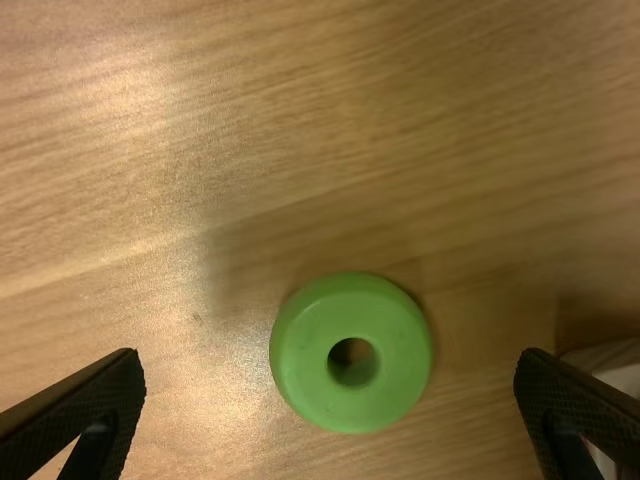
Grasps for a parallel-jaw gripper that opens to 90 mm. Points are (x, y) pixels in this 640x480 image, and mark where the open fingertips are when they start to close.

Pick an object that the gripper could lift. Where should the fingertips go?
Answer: [[242, 365], [453, 320]]

